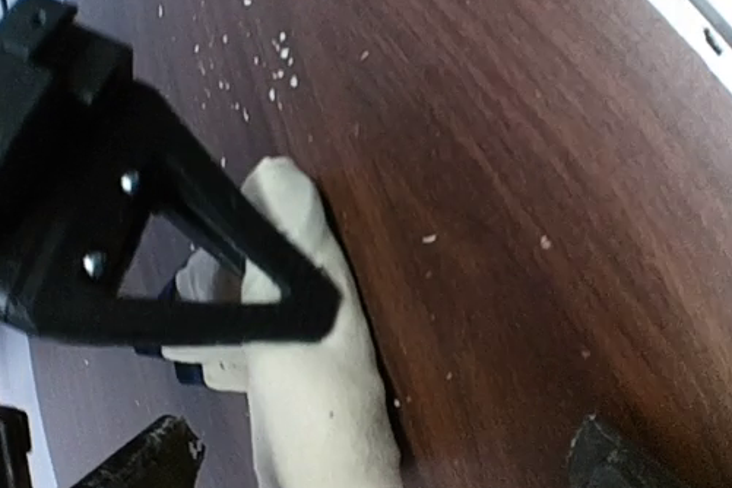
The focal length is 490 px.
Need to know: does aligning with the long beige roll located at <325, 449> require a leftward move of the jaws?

yes

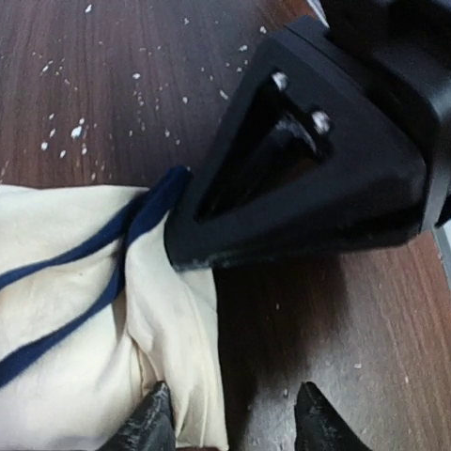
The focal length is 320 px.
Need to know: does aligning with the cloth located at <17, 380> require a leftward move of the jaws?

yes

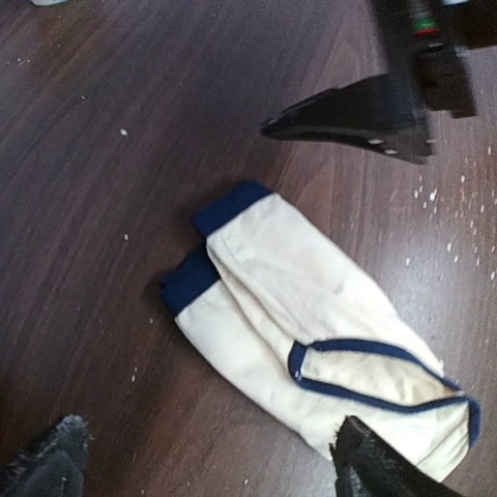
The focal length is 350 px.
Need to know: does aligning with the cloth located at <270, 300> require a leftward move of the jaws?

no

